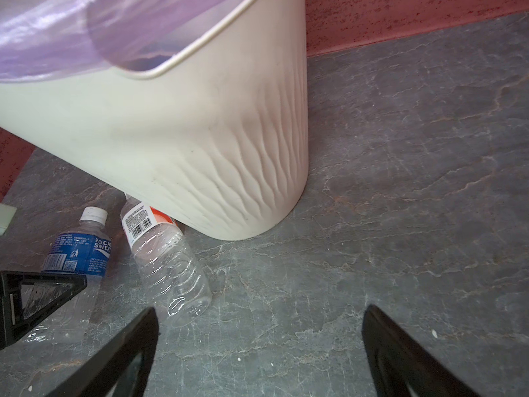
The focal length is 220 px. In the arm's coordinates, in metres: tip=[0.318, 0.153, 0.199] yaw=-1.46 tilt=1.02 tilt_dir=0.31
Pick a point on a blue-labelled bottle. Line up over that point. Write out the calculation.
Blue-labelled bottle: pixel (81, 254)
Spot straight below the gripper: (307, 325)
Offset right in the image ≈ -0.272 m
Offset up in the image ≈ 0.079 m
Image right, in the arm's axes = (cos(yaw), sin(yaw)) = (cos(-1.46), sin(-1.46)) = (0.111, -0.994)
Image up, in the arm's axes = (-sin(yaw), cos(yaw)) = (0.994, 0.111)
Move = offset right · image right + offset up · image up = -0.272 · (0.111, -0.994) + 0.079 · (0.994, 0.111) = (0.048, 0.279) m
Target = tip + move = (0.318, 0.153) + (0.048, 0.279) = (0.366, 0.432) m
Distance to move = √(0.048² + 0.279²) = 0.283 m
Already lined up (within 0.02 m)? 0.283 ≥ 0.02, so no
